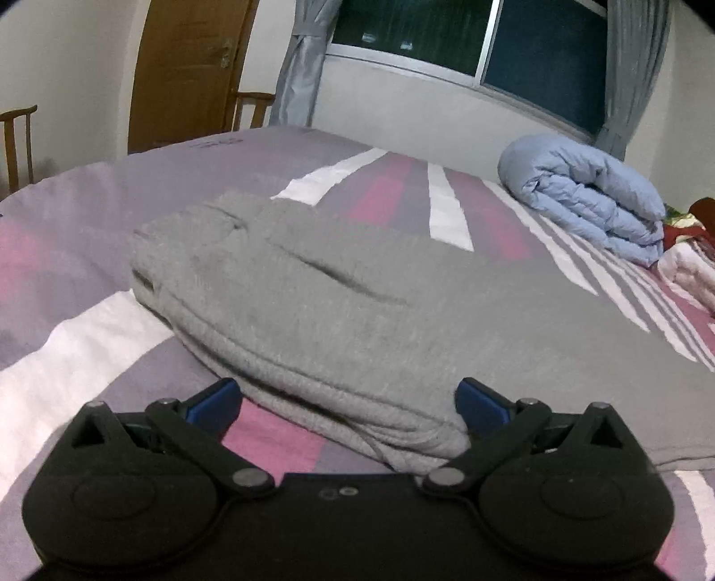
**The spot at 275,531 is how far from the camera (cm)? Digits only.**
4.5

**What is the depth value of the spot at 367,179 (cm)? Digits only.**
56.1

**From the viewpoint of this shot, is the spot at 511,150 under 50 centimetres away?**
No.

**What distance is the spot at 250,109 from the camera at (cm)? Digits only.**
149.1

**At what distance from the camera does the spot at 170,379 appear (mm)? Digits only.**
135

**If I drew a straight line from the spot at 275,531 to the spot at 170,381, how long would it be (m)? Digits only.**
0.113

